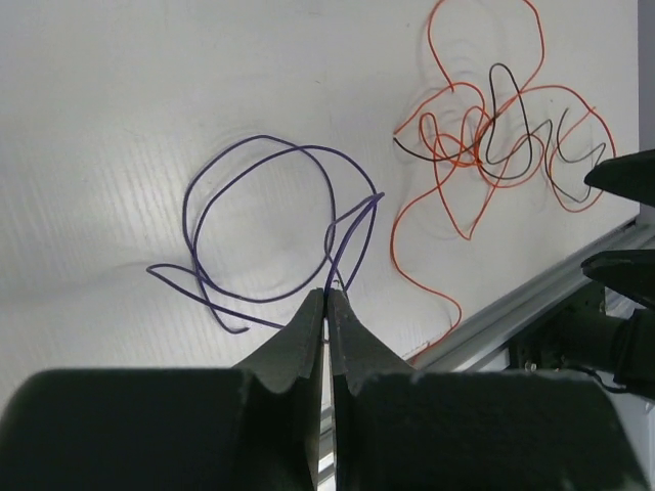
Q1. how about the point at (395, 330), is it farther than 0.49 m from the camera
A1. no

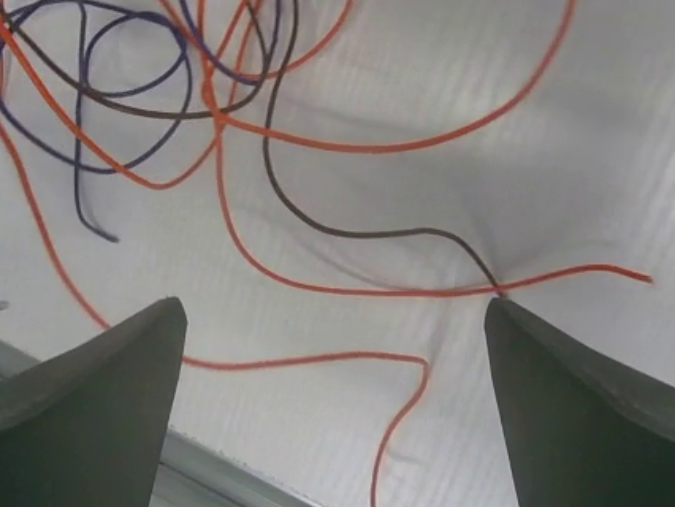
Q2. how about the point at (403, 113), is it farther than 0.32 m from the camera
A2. no

